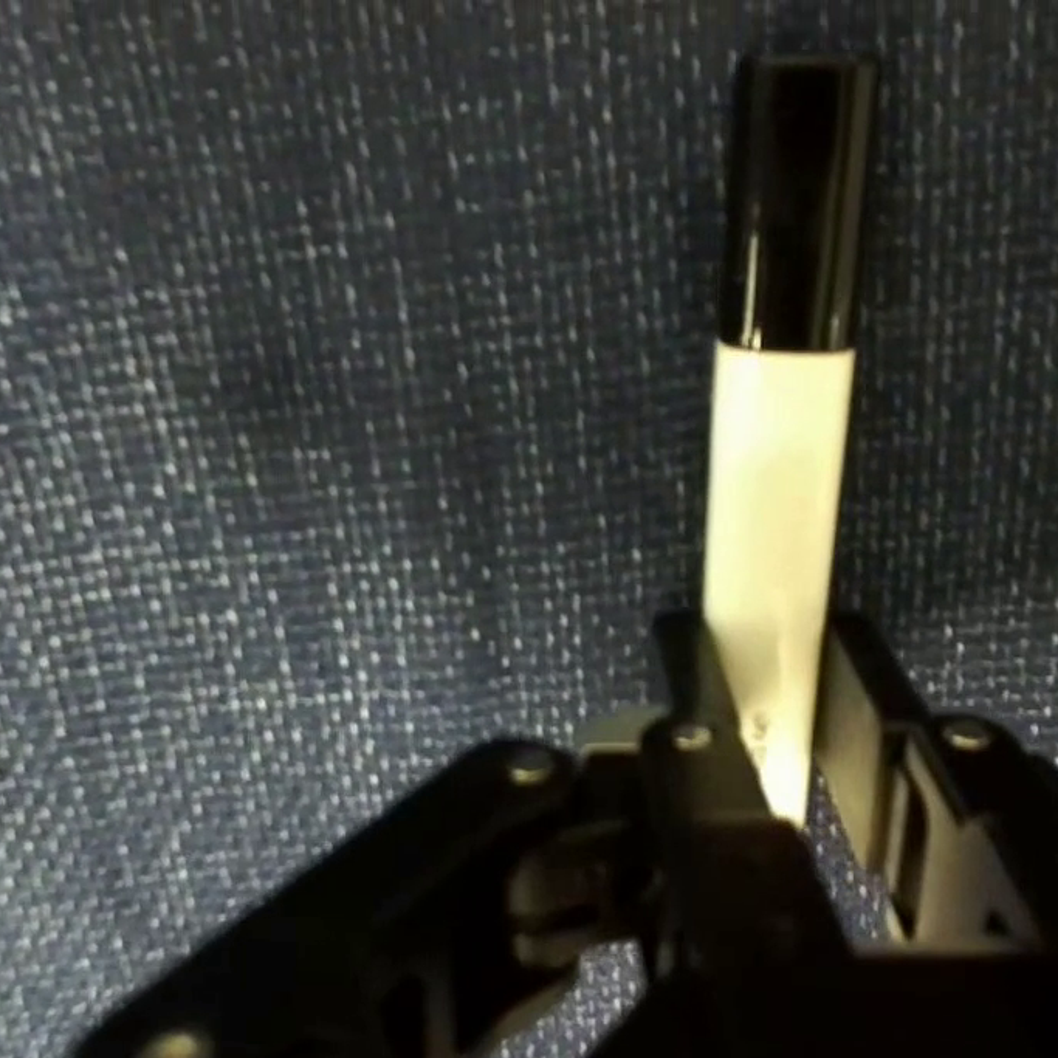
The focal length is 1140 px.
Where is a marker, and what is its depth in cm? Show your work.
Location: (801, 137)
Edge pixels: (712, 431), (844, 442)
Size in pixels = √((844 − 712)² + (442 − 431)²) = 132 px
Physical size ≈ 1.7 cm
Distance = focal length × physical size / size in pixels = 1140 × 1.7 / 132 = 14.7 cm
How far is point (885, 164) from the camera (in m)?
0.143
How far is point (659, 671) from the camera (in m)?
0.155
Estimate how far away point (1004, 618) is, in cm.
16.6
